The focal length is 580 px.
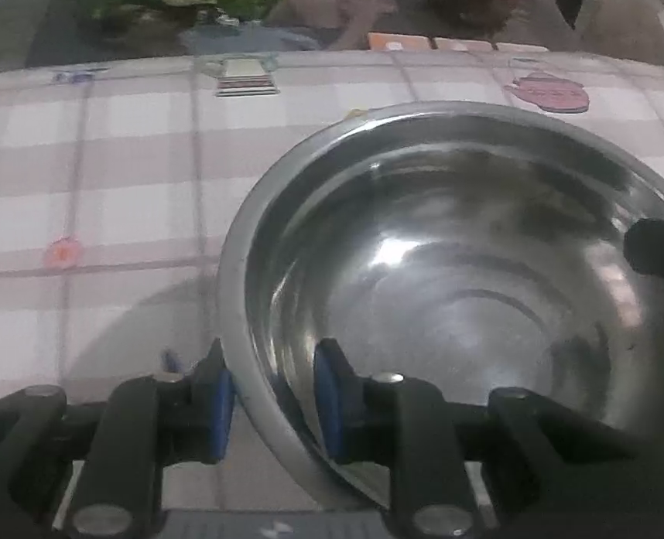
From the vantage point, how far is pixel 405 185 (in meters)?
0.19

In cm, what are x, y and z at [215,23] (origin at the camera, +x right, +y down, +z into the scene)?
(-10.3, -22.3, 48.3)

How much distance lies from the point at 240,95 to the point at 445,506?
0.34 m

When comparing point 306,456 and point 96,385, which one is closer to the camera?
point 306,456

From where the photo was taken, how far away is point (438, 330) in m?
0.18

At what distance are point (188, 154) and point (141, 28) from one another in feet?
0.71

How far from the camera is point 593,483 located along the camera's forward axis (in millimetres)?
68

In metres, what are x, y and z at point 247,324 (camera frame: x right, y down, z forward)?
(-0.021, 0.014, 0.141)

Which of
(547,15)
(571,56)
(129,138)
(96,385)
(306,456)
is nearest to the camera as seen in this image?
(306,456)

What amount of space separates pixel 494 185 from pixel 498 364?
6.2cm

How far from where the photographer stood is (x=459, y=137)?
7.63 inches

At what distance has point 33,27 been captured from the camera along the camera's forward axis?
1074mm

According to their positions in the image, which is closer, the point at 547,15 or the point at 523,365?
the point at 523,365

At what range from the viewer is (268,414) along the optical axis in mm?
130

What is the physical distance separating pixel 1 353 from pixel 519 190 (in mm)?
254

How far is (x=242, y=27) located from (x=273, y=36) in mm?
31

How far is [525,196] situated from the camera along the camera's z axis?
197mm

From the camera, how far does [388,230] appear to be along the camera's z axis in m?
0.19

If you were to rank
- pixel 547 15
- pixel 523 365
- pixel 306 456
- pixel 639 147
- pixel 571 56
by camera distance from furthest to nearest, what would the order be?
1. pixel 547 15
2. pixel 571 56
3. pixel 639 147
4. pixel 523 365
5. pixel 306 456

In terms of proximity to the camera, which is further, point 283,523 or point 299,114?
point 299,114

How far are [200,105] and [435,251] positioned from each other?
0.739ft

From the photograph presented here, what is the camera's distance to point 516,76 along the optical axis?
0.42 meters

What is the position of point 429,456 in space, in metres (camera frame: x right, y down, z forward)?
(0.014, 0.026, 0.077)
